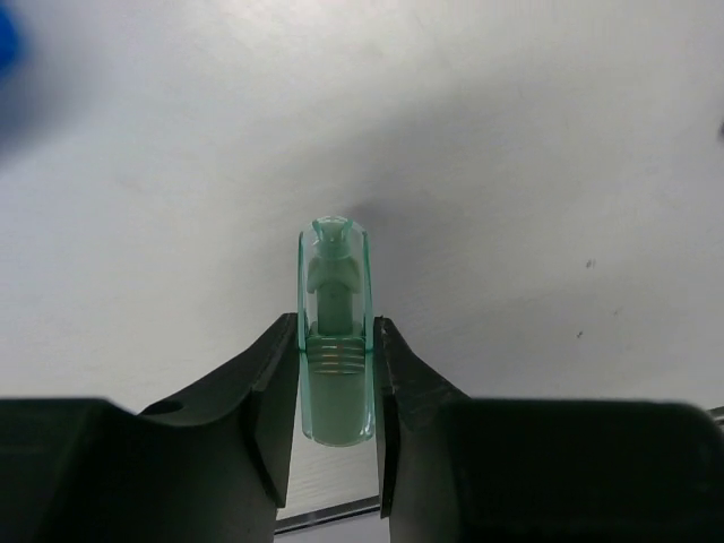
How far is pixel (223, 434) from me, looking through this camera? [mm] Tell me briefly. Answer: Pixel (223, 434) sits 61mm from the camera.
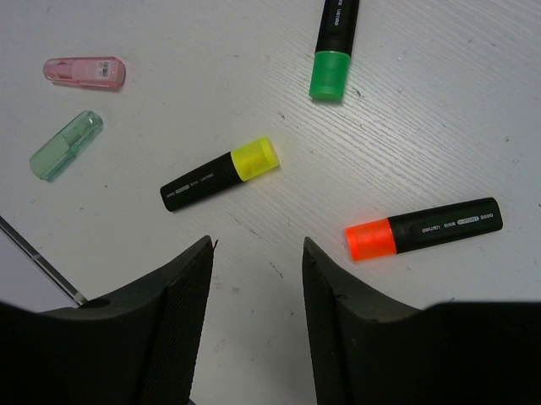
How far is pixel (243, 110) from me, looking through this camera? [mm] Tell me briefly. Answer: Pixel (243, 110) sits 277mm from the camera.
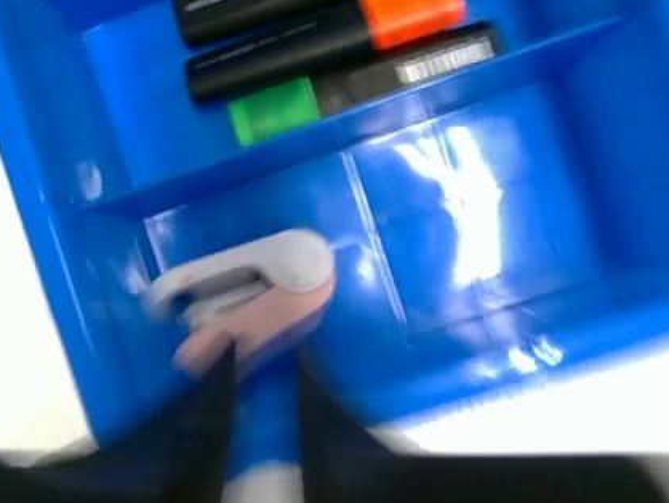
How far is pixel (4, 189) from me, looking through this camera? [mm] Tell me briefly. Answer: Pixel (4, 189) sits 261mm from the camera.
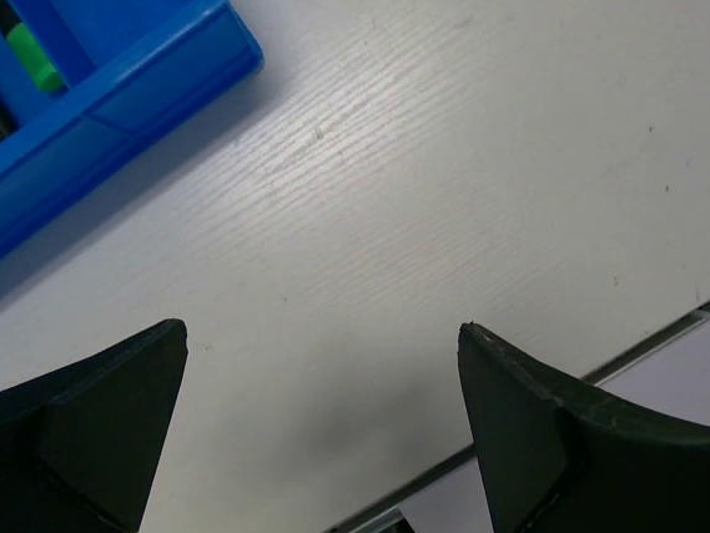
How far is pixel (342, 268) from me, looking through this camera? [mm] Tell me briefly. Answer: Pixel (342, 268) sits 287mm from the camera.
